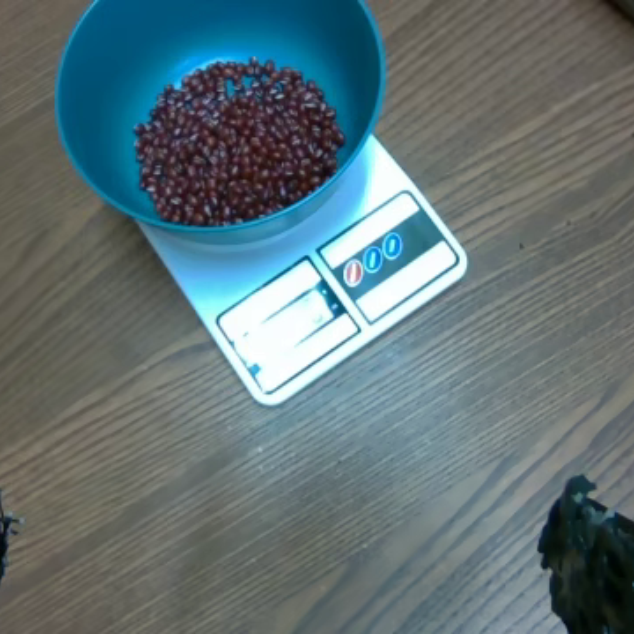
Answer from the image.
How much up or down, in gripper terms, separates the jaws' aim from the bowl @ (95,106)?
1: down 38 mm
2: up 38 mm
Answer: 2
Tell me the along-axis distance from the gripper's tips to the bowl @ (95,106).
1: 736 mm
2: 162 mm
3: 445 mm
4: 268 mm
Answer: 4
Tell me whether the scale @ (333,309) sits left of the fingers.
1: No
2: Yes
Answer: 1
